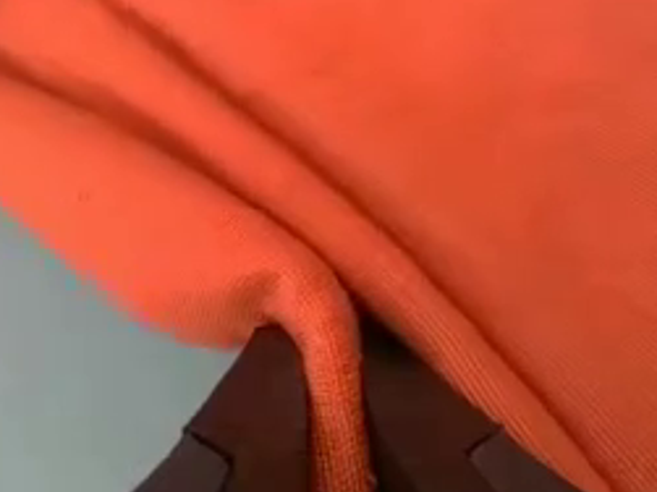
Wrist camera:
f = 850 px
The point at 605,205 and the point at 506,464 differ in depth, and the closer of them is the point at 506,464.
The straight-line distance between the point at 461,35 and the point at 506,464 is 0.106 m.
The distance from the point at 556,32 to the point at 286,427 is 0.100 m.
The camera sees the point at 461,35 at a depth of 0.160 m.
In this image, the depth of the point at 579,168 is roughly 0.144 m.
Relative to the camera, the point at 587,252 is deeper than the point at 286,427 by 0.063 m.
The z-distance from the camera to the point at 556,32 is 0.150 m.
